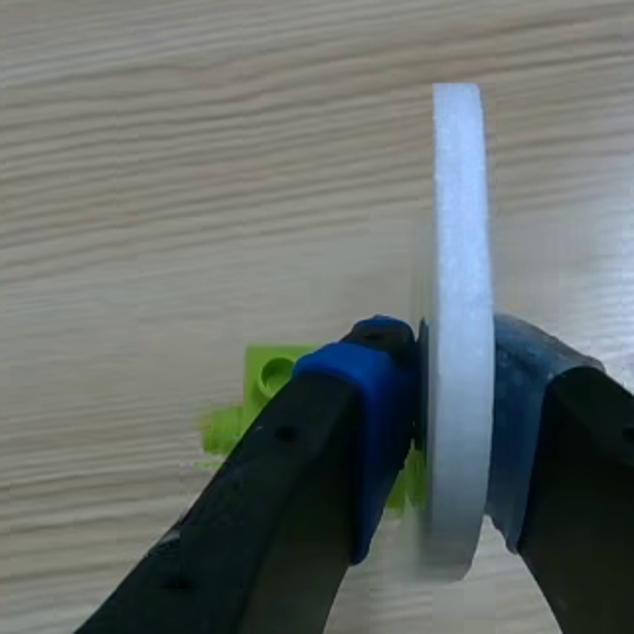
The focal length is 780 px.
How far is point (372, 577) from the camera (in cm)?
18.9
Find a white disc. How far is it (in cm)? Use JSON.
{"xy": [461, 206], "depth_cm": 12.1}
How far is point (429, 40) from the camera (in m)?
0.255
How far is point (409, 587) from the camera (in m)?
0.187
